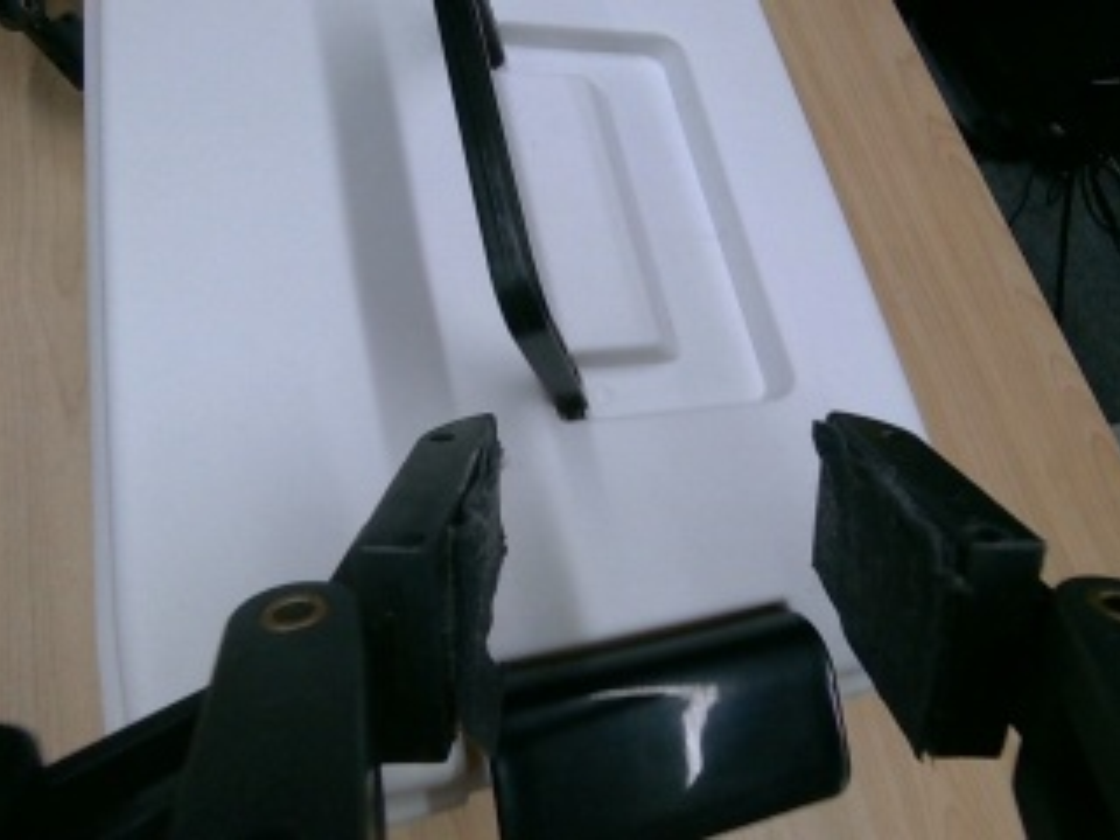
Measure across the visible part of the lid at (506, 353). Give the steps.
Actual size ≈ 17.3 cm
Edges: (92, 364), (890, 343)
Apparent size = √((890 − 92)² + (364 − 343)²) = 798 px
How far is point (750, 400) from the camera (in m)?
0.178
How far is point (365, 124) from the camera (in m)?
0.169
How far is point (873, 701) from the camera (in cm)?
30.9
